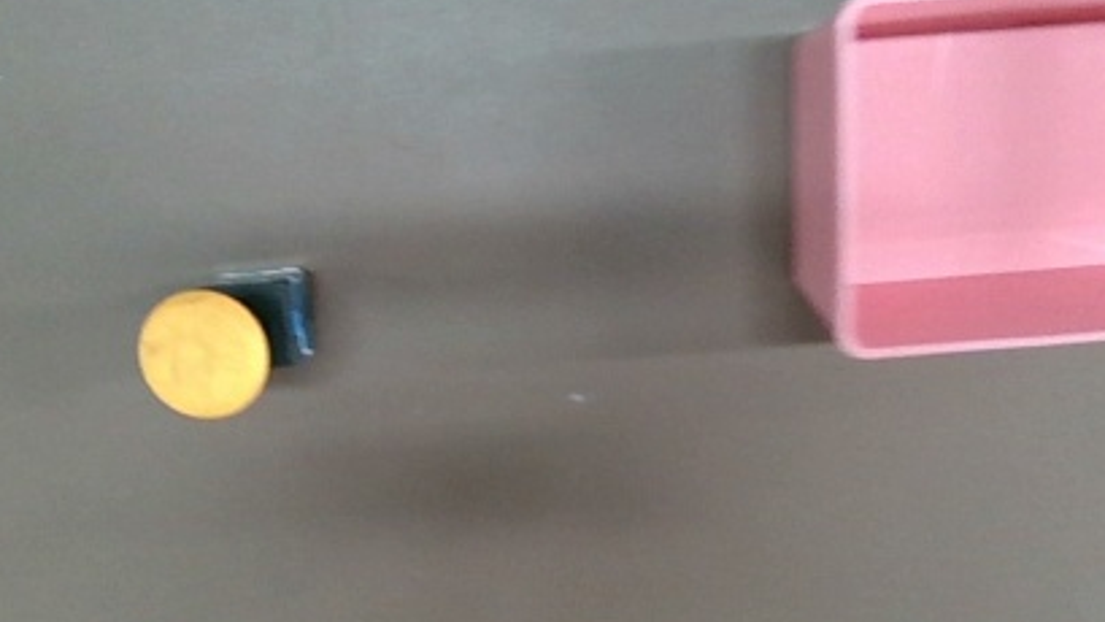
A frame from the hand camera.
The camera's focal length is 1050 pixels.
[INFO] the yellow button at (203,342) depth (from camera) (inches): 12
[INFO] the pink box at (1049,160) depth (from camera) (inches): 15
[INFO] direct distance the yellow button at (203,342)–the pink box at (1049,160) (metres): 0.31
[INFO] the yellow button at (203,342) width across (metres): 0.04
